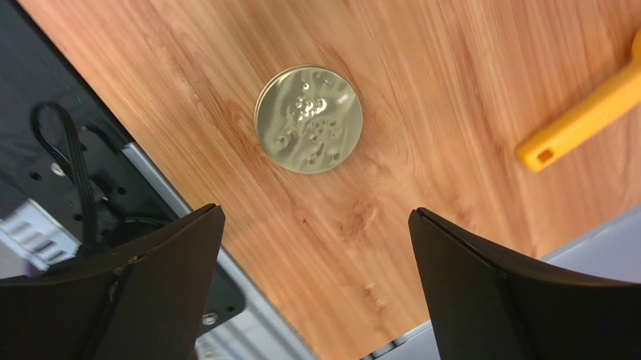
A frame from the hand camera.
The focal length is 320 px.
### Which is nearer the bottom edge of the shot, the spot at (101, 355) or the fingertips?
the spot at (101, 355)

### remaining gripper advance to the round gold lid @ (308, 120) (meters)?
0.11 m

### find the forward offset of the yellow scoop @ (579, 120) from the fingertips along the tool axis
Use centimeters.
13 cm

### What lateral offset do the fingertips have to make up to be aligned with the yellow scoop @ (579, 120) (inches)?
9 in to the right

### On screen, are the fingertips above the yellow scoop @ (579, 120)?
no

